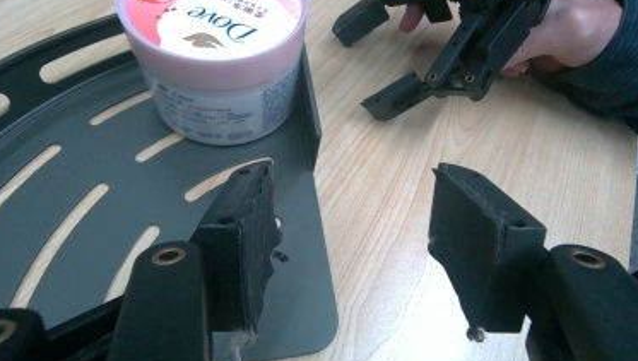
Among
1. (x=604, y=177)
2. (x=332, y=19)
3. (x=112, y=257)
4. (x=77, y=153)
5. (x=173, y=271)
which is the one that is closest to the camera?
(x=173, y=271)

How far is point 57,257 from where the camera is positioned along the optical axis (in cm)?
18.6

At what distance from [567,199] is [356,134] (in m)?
0.149

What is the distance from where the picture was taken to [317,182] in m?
0.230

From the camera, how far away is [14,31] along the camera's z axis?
0.841 ft

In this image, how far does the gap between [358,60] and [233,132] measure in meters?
0.125

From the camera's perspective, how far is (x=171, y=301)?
0.060 m

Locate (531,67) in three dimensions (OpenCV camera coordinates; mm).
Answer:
(172, -92, 298)

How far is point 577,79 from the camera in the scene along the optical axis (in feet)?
0.857

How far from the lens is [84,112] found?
0.228m

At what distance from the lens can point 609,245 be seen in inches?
9.26

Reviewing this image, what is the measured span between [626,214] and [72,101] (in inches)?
14.56

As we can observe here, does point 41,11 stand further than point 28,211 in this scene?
Yes

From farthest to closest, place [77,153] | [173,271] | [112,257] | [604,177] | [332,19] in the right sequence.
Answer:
1. [332,19]
2. [604,177]
3. [77,153]
4. [112,257]
5. [173,271]

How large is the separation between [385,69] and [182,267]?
0.254 metres

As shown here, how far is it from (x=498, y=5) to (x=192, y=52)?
6.94 inches

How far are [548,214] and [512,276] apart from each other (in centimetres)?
19.7

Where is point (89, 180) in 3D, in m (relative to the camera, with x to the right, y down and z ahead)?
(-0.129, 0.000, 0.208)

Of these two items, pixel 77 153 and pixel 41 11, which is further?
pixel 41 11

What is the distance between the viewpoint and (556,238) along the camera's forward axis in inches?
9.12

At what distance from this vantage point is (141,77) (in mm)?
247

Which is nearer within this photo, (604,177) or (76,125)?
(76,125)

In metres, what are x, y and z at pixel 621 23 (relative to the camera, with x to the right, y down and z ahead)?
(0.186, -0.097, 0.225)
